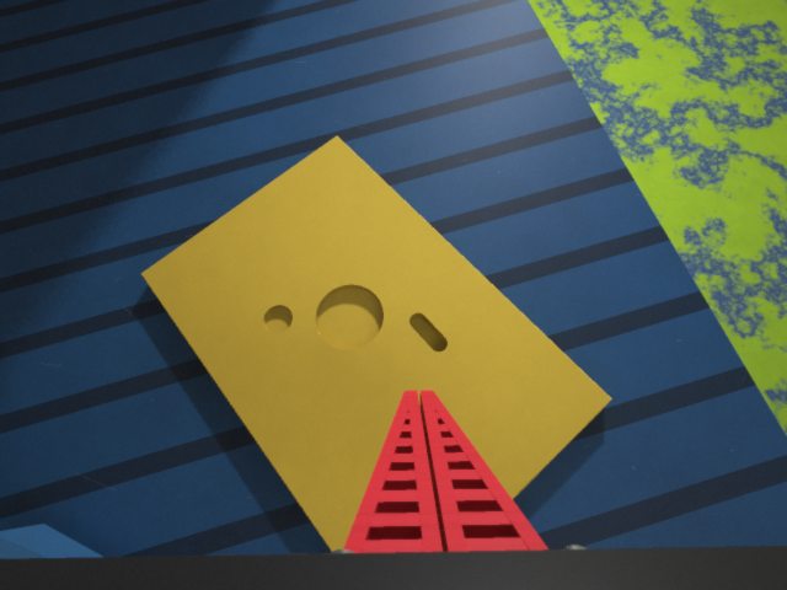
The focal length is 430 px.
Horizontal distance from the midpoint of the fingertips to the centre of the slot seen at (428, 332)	0.044 m
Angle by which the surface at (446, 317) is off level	0°
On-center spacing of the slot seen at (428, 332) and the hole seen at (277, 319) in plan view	0.081 m
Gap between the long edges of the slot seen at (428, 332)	0.009 m
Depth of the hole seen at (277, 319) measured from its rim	0.004 m
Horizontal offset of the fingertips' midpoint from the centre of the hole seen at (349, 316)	0.064 m
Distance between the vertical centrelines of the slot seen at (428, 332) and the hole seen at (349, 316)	0.043 m
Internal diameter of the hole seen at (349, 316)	0.037 m
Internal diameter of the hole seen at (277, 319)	0.016 m
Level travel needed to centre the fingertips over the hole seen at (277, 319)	0.091 m
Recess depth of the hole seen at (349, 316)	0.005 m
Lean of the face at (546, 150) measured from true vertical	90°
